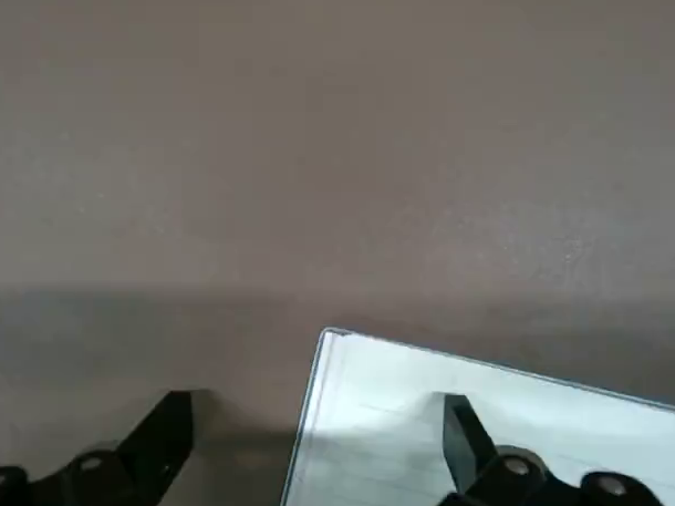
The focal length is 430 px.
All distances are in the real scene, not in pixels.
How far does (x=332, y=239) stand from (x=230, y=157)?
4.7cm

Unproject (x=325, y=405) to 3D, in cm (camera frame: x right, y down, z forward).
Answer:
(-0.4, 5.1, 14.3)

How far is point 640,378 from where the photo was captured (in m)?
0.15

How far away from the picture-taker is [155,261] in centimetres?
15.3

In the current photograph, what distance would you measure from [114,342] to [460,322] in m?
0.12

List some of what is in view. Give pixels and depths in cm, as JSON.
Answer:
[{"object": "page", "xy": [508, 431], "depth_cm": 13.8}]

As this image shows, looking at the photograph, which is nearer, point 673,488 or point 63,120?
point 673,488

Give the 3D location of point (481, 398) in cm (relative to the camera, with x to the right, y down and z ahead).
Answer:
(4.7, 4.7, 13.8)

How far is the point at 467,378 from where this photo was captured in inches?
5.45

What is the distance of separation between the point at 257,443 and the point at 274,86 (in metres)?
0.13

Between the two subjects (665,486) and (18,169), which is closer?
(665,486)

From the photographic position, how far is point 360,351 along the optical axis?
143 millimetres

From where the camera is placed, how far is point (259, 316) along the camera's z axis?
5.95 inches

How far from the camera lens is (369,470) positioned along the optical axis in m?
0.14

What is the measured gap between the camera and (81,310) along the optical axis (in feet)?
0.50

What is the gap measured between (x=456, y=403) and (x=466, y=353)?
0.94 inches

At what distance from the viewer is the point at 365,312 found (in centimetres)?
15.1
